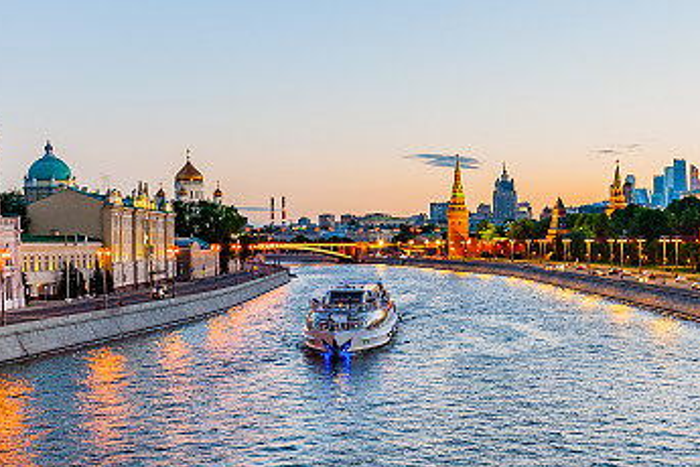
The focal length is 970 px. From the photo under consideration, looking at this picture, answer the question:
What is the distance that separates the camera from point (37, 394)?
5457 cm

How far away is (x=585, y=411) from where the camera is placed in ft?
156

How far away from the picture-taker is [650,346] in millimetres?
77720

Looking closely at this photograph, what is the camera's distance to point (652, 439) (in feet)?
132

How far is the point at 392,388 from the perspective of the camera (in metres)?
57.0

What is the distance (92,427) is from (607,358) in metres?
39.8

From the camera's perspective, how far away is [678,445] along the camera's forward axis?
3883 centimetres

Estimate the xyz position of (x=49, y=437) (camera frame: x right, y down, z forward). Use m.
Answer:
(-13.17, 9.01, 42.24)

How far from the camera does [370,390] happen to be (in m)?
56.0

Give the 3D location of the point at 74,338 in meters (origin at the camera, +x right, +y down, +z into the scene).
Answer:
(-22.45, 8.65, 79.16)

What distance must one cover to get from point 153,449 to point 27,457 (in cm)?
490

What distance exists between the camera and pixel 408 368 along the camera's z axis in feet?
219

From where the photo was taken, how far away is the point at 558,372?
205ft

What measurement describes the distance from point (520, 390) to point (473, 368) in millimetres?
11200

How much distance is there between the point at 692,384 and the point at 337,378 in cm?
2165

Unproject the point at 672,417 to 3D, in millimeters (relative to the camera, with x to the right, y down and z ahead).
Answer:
(15424, 8798, 45271)
